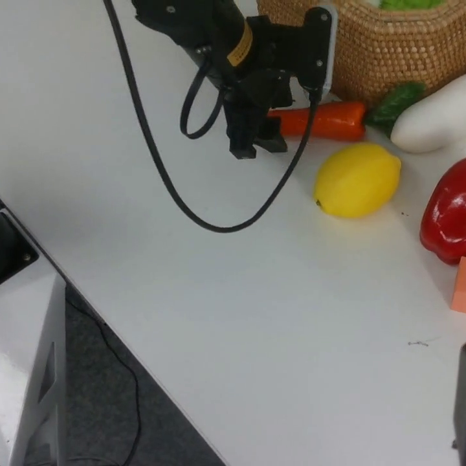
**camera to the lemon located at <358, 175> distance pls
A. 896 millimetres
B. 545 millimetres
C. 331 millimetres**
B

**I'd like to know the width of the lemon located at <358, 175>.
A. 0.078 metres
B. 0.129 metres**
A

